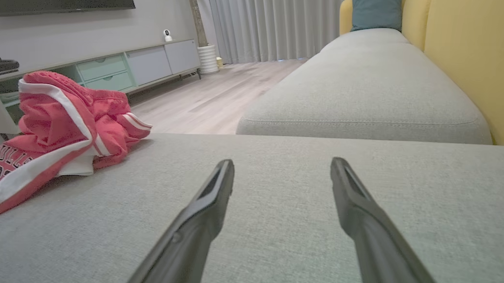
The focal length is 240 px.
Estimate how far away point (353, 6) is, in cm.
235.1
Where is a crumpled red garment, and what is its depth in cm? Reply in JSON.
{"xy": [59, 118], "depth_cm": 30.2}
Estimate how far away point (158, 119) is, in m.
1.807
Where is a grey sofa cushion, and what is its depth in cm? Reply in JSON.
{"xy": [404, 205], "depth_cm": 20.2}
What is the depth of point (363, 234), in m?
0.074
